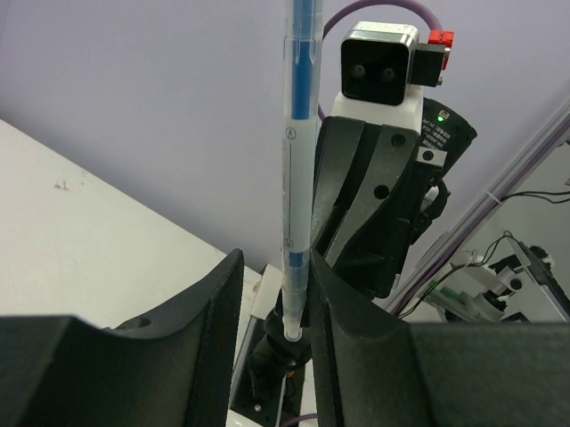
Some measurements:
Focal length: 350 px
The point at (196, 231) appears at a camera distance of 82.3 cm.
In camera coordinates, the point at (173, 168) has a depth of 77.9 cm.
Relative to the camera, the point at (358, 209) sits at a depth of 17.9 cm.
Of the two, the point at (446, 315) and the point at (153, 61), the farther is the point at (446, 315).
The point at (93, 17) appears at a camera distance of 69.2 cm.
The scene depth at the point at (232, 64) is 69.0 cm.
